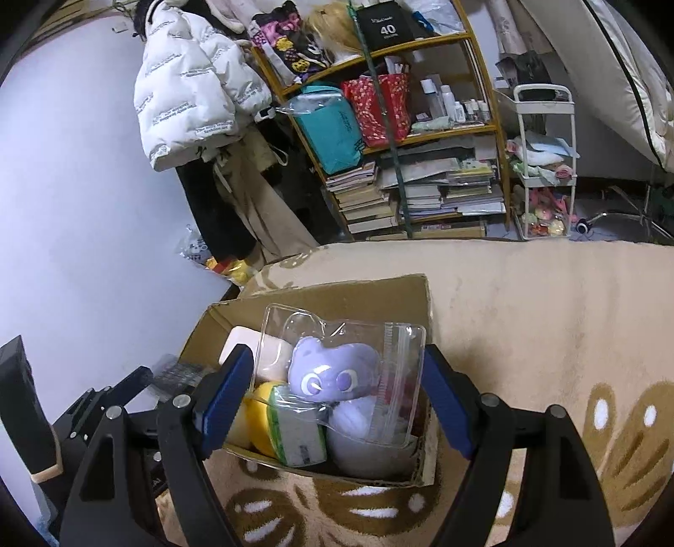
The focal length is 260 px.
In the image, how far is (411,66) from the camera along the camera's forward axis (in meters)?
0.727

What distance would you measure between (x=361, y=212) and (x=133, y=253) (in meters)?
0.962

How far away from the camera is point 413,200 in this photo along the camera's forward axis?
91.2 cm

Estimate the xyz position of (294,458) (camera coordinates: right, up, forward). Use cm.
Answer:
(-2.4, -10.3, 12.2)

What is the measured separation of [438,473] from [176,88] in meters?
0.924

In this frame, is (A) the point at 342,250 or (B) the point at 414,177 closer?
(A) the point at 342,250

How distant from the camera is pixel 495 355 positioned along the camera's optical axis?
0.217m

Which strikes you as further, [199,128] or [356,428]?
[199,128]

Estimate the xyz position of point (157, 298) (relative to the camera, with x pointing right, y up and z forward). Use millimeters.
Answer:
(-770, -84, 927)

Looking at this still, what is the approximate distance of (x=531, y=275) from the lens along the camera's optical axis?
0.257 metres

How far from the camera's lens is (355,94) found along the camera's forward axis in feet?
2.244

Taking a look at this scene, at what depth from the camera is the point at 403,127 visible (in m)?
0.729

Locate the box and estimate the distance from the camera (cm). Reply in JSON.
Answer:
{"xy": [329, 295], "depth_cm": 22.2}

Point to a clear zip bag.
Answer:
(341, 375)

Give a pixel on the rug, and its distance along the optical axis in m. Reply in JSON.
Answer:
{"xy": [548, 316], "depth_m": 0.211}

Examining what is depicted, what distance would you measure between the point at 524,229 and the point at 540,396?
76.2 centimetres

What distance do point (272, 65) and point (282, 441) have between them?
0.990 metres

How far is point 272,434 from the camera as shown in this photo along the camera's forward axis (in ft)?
0.436

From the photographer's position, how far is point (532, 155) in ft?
1.745

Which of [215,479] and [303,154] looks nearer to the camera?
[215,479]
